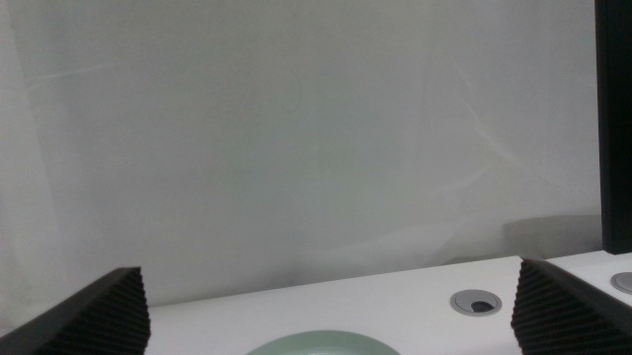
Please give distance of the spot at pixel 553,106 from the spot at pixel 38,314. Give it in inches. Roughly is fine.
30 in
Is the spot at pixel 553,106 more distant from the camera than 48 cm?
yes
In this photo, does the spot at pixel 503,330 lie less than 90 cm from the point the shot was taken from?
yes
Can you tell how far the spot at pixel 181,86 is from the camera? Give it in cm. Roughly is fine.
55 cm
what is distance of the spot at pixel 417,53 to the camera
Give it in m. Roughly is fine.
0.58 m
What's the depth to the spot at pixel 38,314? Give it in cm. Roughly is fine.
59 cm
